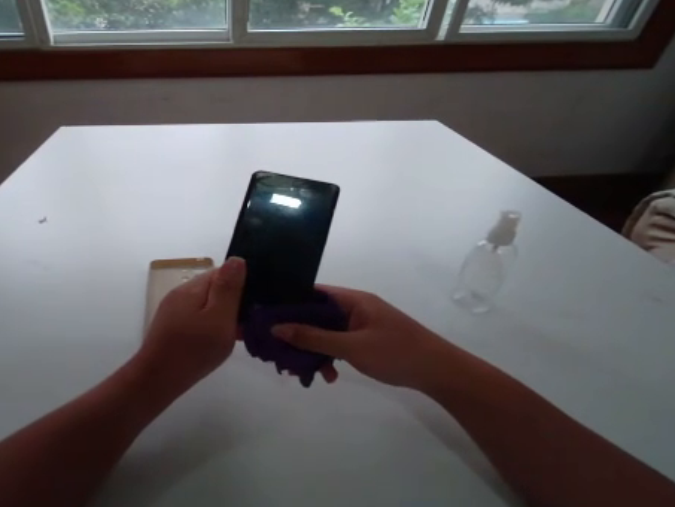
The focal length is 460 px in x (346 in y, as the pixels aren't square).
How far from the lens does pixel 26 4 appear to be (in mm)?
1237

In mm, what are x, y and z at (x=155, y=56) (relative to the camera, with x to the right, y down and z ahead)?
(-695, -1012, 1618)

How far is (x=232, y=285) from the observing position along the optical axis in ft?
1.14

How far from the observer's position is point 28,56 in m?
1.40

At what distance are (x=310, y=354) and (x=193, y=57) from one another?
70.55 inches

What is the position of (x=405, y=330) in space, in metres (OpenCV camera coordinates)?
(0.043, 0.071, 0.357)

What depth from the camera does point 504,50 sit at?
2020 millimetres

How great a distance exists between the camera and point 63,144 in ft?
2.93

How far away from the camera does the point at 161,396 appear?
31.0cm

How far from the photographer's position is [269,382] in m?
0.42

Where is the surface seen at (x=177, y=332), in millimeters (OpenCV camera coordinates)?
(-112, 74, 316)

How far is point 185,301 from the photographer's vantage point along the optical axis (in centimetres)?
33.0

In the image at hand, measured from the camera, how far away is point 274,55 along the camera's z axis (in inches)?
70.19
